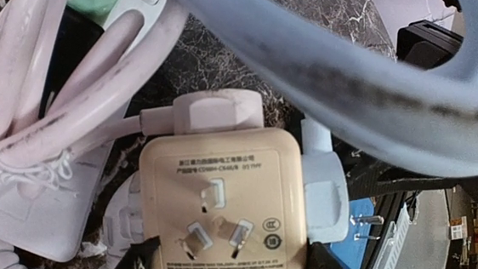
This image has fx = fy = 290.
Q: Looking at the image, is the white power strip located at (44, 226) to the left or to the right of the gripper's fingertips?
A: left
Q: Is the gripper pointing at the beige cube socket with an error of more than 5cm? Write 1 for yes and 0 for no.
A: 0
